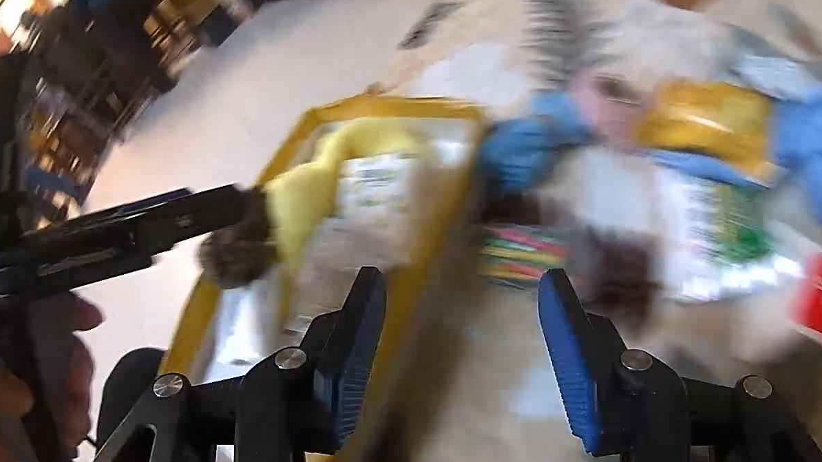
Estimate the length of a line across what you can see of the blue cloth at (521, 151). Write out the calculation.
Actual span ≈ 7.0 cm
Edges: (486, 180), (576, 106)
Span in pixels = √((576 - 486)² + (180 - 106)²) = 117 px
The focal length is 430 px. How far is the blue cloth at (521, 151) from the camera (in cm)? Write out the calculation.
Depth = focal length · actual span / span in pixels = 430 · 7.0 / 117 = 25.7 cm
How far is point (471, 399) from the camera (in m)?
0.201
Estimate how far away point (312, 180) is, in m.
0.275
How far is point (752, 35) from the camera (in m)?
0.247
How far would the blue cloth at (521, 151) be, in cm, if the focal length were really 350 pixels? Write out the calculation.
Depth = focal length · actual span / span in pixels = 350 · 7.0 / 117 = 20.9 cm
